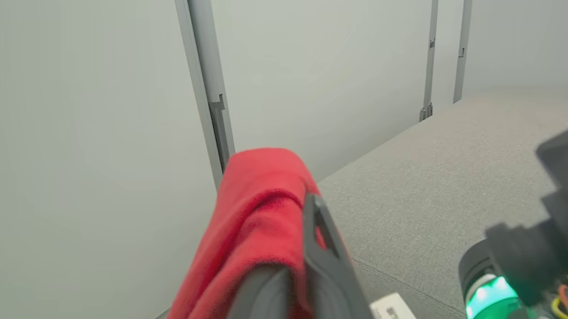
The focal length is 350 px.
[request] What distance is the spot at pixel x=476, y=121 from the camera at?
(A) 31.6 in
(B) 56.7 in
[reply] A
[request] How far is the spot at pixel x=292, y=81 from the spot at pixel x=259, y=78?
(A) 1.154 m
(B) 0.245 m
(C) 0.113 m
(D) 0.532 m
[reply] C
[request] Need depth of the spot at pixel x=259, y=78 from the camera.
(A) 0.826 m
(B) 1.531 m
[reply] A
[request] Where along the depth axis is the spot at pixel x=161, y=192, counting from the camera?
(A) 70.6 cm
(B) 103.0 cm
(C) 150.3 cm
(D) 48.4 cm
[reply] A
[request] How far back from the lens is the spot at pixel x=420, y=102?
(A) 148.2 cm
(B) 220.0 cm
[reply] A
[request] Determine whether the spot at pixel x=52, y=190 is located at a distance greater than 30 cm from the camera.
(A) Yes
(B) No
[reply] A
